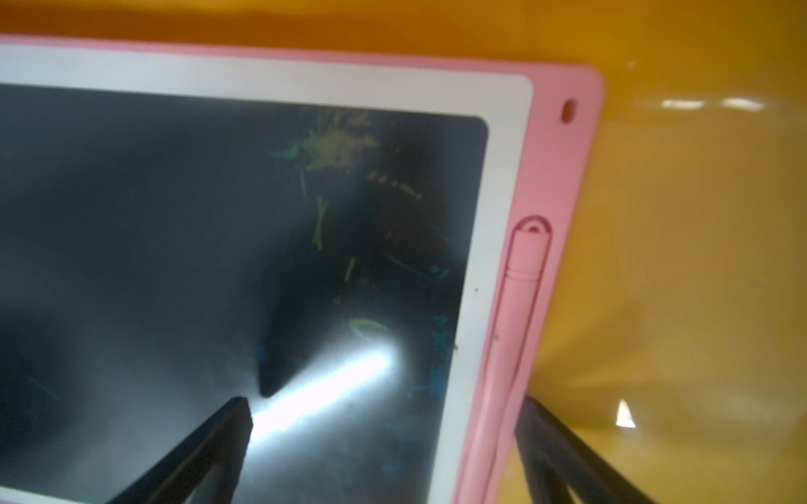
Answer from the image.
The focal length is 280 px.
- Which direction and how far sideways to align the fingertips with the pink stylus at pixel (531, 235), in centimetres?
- Right 4 centimetres
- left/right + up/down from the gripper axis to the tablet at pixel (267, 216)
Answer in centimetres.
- Left 3 centimetres / up 6 centimetres
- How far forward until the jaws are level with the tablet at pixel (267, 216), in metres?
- 0.01 metres
